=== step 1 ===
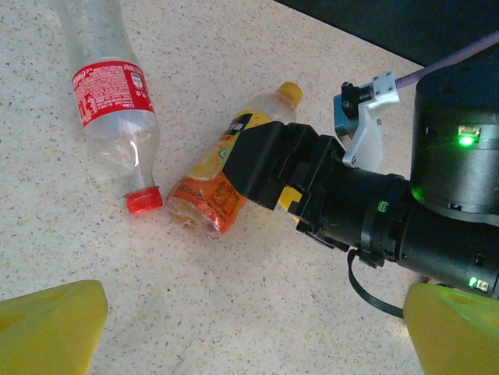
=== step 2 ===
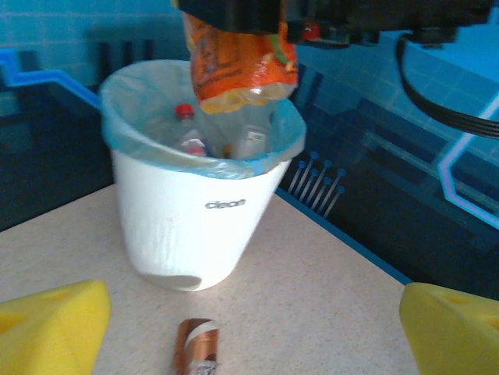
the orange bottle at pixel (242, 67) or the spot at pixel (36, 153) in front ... The orange bottle at pixel (242, 67)
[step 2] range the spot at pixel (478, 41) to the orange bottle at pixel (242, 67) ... 19 inches
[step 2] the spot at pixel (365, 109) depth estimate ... 23 inches
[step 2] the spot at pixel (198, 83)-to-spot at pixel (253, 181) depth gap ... 7 inches
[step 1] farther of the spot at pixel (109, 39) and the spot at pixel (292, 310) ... The spot at pixel (292, 310)
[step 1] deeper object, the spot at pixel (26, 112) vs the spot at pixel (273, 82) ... The spot at pixel (273, 82)
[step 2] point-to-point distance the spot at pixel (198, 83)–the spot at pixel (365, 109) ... 20 inches
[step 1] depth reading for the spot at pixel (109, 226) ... 11 inches
